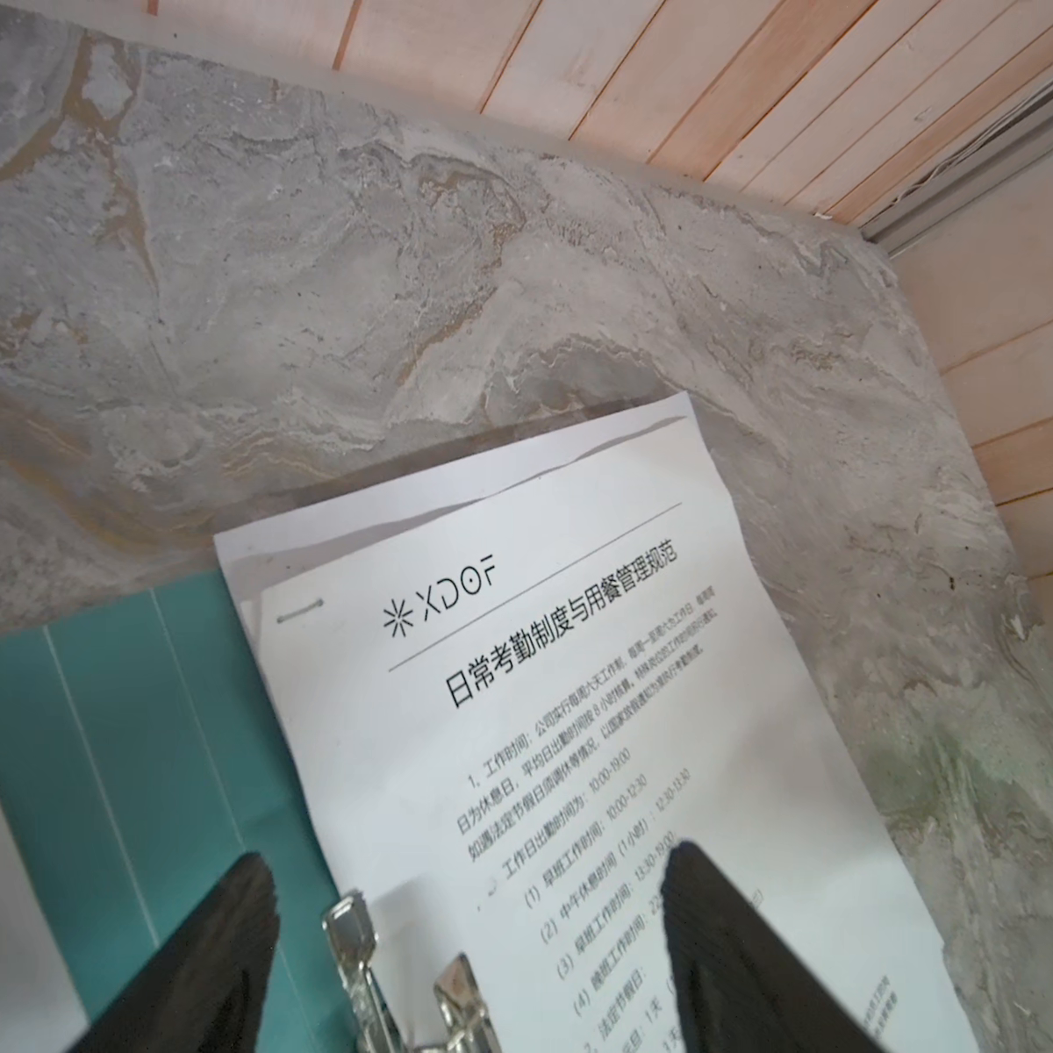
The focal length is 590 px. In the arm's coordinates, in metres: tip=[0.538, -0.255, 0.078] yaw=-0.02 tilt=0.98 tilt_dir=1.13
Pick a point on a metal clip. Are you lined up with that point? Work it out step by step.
Metal clip: pixel (347, 923)
Where the gripper would land if lowered straight down: (337, 861)
Offset right in the image ≈ 0.001 m
Offset up in the image ≈ -0.011 m
Image right, in the arm's axes = (cos(yaw), sin(yaw)) = (cos(-0.02), sin(-0.02)) = (1.000, -0.020)
Image up, in the arm's axes = (-sin(yaw), cos(yaw)) = (0.020, 1.000)
Move = offset right × image right + offset up × image up = 0.001 × (1.000, -0.020) + (-0.011) × (0.020, 1.000) = (0.001, -0.011) m
Goal = tip + move = (0.538, -0.255) + (0.001, -0.011) = (0.539, -0.266) m
Distance to move = √(0.001² + (-0.011)²) = 0.011 m
Lined up (within 0.02 m)? 0.011 < 0.02, so yes
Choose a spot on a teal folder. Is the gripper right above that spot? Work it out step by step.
Teal folder: pixel (130, 740)
Where the gripper would land if lowered straight down: (337, 861)
Offset right in the image ≈ -0.047 m
Offset up in the image ≈ 0.024 m
Image right, in the arm's axes = (cos(yaw), sin(yaw)) = (cos(-0.02), sin(-0.02)) = (1.000, -0.020)
Image up, in the arm's axes = (-sin(yaw), cos(yaw)) = (0.020, 1.000)
Move = offset right × image right + offset up × image up = -0.047 × (1.000, -0.020) + 0.024 × (0.020, 1.000) = (-0.047, 0.025) m
Goal = tip + move = (0.538, -0.255) + (-0.047, 0.025) = (0.491, -0.230) m
Distance to move = √((-0.047)² + 0.025²) = 0.053 m
Lined up (within 0.02 m)? 0.053 ≥ 0.02, so no
